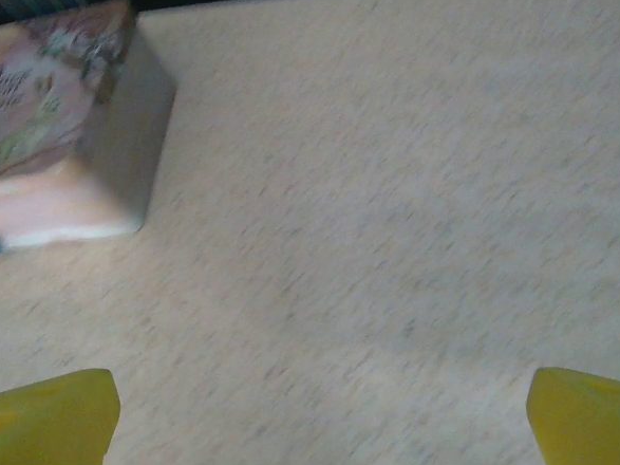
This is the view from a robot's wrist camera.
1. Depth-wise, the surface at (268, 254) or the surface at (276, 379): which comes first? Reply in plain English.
Going with the surface at (276, 379).
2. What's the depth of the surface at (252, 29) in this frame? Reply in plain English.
Its depth is about 0.422 m.
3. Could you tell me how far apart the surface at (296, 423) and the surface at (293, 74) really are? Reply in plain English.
Somewhere around 0.288 m.
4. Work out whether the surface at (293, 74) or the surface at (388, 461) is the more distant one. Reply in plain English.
The more distant is the surface at (293, 74).
